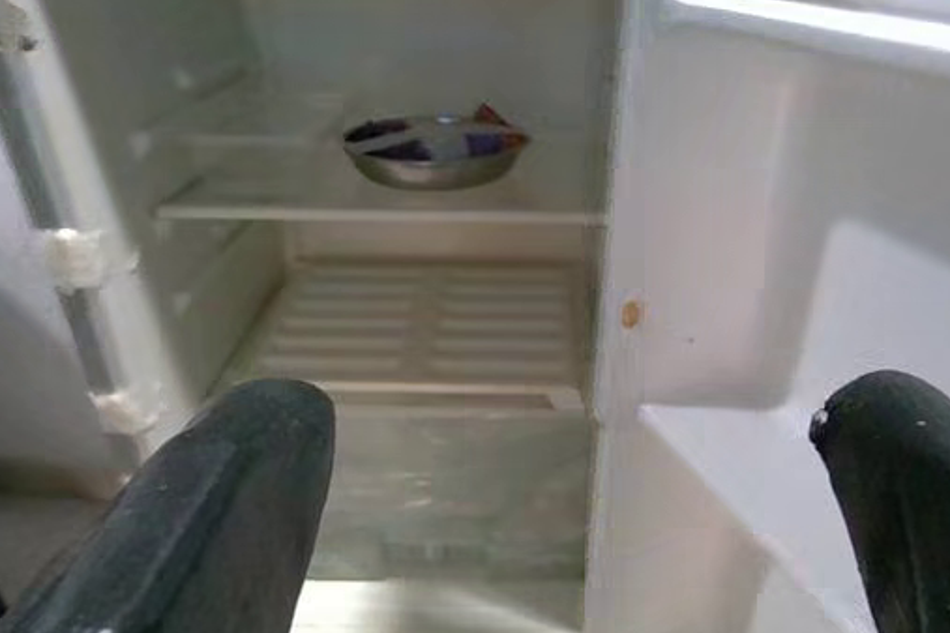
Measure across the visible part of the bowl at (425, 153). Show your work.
Physical size ≈ 14.5 cm
Endpoints: (353, 163), (529, 140)
Apparent size = √((529 - 353)² + (163 - 140)²) = 177 px
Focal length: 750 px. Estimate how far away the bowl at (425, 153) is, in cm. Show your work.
Distance from the camera = focal length × physical size / apparent size = 750 × 14.5 / 177 = 61.4 cm
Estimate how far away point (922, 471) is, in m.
0.08
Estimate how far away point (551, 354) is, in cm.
67.9
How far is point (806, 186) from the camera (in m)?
0.34
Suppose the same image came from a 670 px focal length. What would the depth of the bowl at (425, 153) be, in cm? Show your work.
Distance from the camera = focal length × physical size / apparent size = 670 × 14.5 / 177 = 54.9 cm
